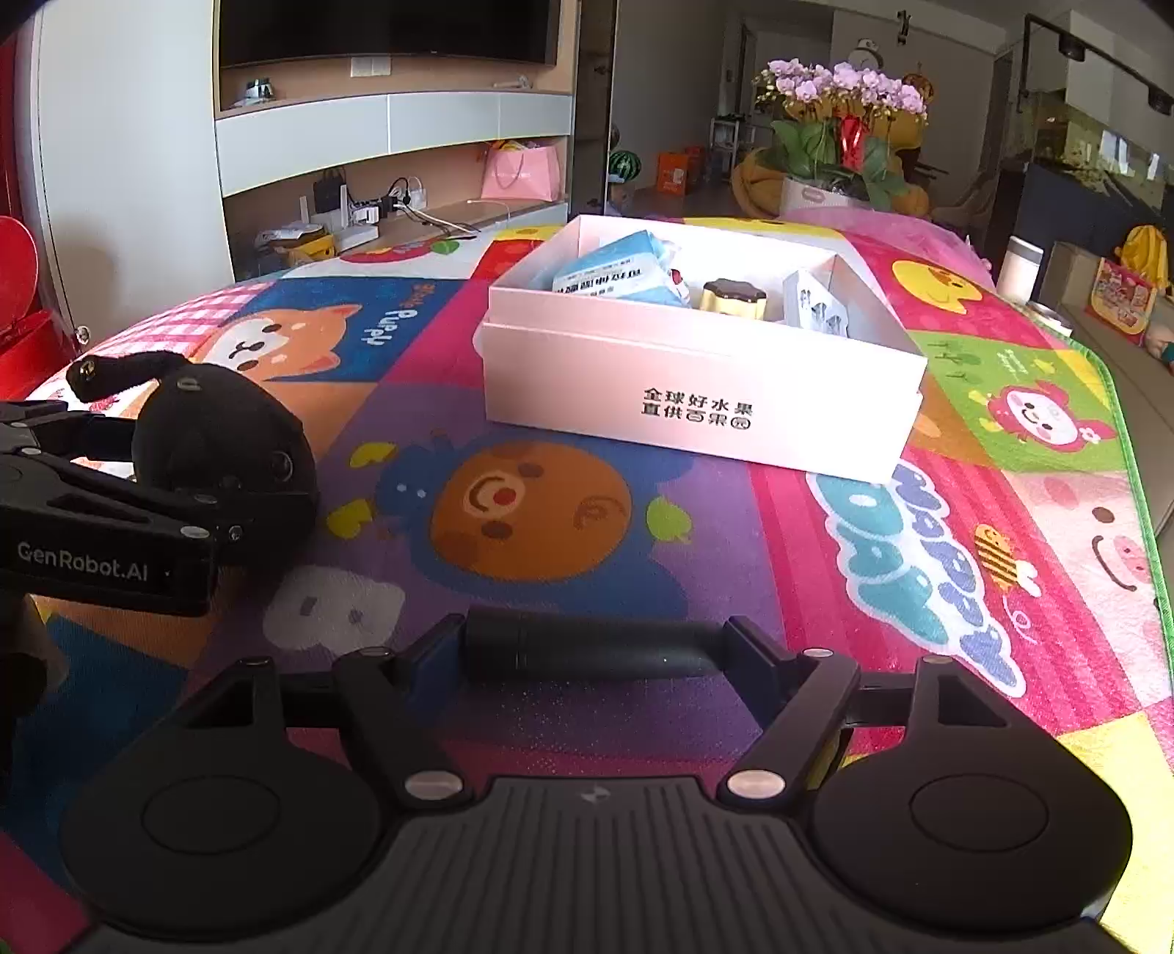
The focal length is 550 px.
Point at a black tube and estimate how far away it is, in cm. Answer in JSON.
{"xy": [507, 643], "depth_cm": 12.5}
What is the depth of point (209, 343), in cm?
34.1
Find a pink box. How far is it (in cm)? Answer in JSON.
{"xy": [768, 392], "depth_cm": 22.4}
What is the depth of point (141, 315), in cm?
82.4
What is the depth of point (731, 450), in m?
0.245
